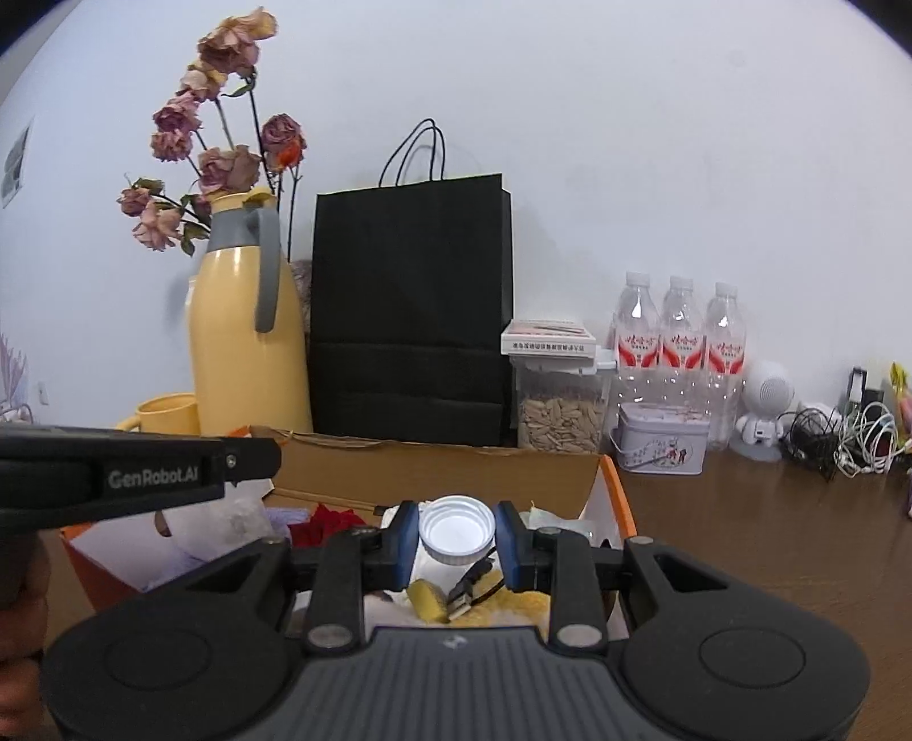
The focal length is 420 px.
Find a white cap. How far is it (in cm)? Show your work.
Pixel: (456, 528)
Endpoints: (456, 495), (456, 566)
Apparent span = 566 − 495 = 71 px
True span ≈ 2.4 cm
Depth = focal length × true span / apparent span = 420 × 2.4 / 71 = 14.2 cm
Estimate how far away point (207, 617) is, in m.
0.05
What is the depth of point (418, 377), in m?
0.51
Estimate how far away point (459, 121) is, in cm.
51.3
